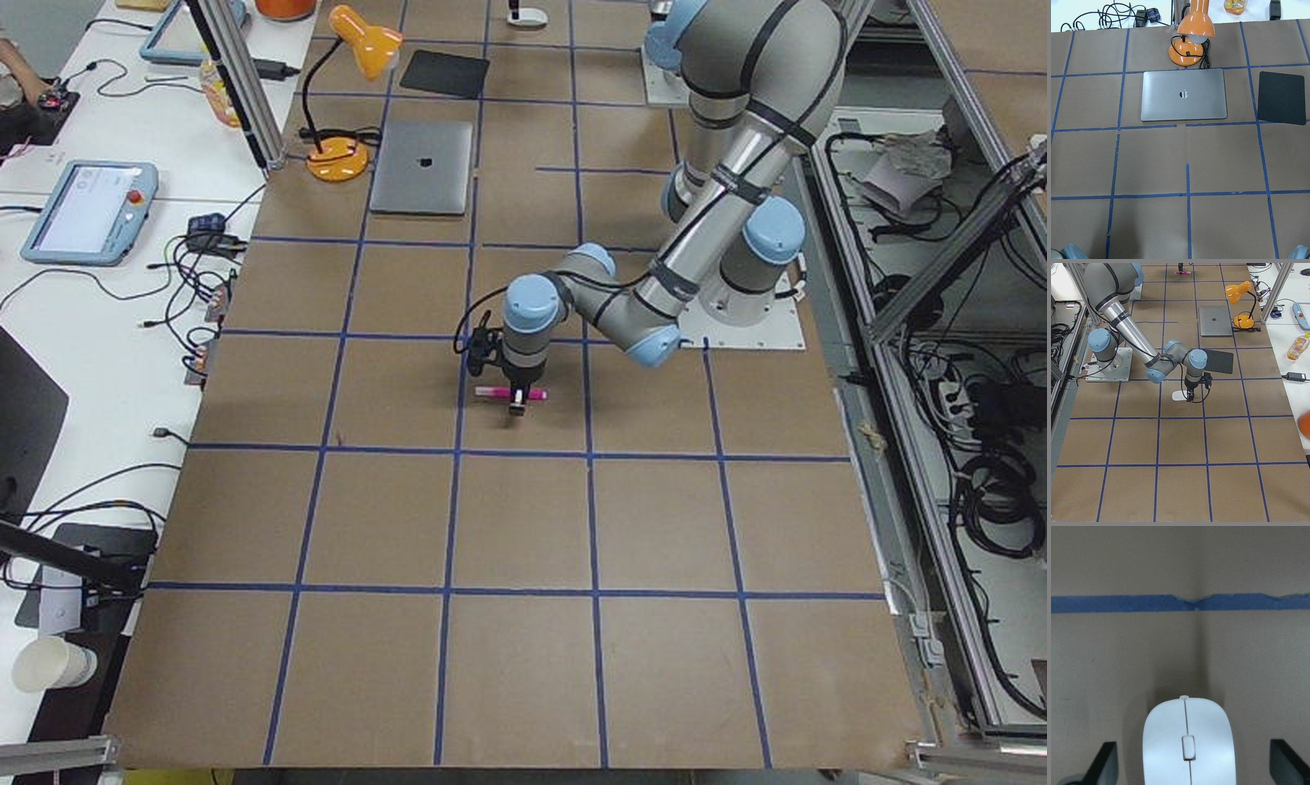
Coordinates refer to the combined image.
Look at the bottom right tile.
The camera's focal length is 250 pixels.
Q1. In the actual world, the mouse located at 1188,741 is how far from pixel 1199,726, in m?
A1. 0.011 metres

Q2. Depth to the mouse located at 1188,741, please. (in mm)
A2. 151 millimetres

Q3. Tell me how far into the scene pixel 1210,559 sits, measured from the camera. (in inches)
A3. 5.8 inches

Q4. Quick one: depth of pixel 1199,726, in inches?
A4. 6.0 inches

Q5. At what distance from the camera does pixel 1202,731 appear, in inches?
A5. 6.0 inches

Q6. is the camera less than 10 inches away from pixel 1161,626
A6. yes

